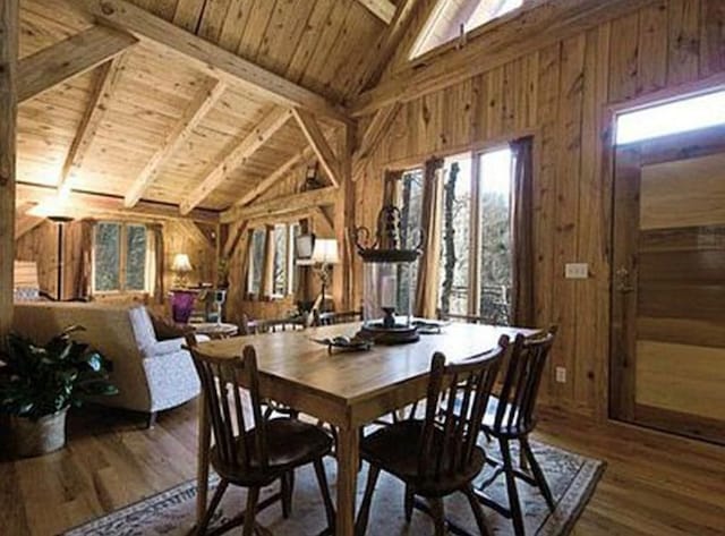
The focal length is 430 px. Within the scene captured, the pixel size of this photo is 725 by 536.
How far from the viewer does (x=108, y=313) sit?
3.03 metres

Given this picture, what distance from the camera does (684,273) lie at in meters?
3.01

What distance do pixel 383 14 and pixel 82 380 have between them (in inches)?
177

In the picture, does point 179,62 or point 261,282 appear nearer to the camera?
point 179,62

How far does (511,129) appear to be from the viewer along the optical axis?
399 cm

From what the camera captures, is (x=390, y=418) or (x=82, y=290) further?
(x=82, y=290)

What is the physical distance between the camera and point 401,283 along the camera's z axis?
2.60m

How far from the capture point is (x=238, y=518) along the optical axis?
1.89 metres

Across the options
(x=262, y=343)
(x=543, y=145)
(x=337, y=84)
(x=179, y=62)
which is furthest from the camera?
(x=337, y=84)

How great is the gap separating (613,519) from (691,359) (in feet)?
5.04

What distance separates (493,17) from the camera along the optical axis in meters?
4.21

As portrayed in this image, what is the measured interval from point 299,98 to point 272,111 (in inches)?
23.9

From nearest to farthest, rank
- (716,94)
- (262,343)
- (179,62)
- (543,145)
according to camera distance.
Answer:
(262,343) → (716,94) → (543,145) → (179,62)

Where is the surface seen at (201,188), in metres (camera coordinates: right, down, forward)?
(-2.66, -1.31, 7.07)

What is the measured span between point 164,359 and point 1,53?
7.26 feet

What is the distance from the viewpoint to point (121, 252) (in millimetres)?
7473

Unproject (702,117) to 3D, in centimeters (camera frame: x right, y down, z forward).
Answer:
(237, -105, 299)

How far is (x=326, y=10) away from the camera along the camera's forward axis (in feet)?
14.6

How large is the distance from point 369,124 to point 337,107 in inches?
18.7

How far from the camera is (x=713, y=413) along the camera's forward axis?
114 inches

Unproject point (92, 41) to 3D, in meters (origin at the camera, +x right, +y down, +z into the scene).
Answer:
(-2.28, -1.91, 3.62)

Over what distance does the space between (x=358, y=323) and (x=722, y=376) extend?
245 cm
